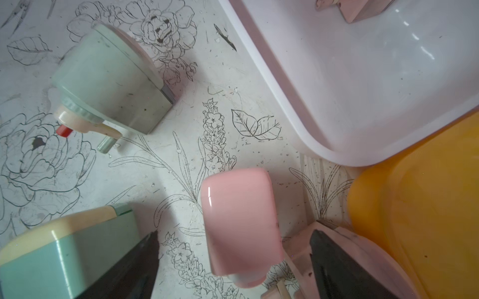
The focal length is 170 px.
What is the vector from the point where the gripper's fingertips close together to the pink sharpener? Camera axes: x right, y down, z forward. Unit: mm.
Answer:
4, 2, 24
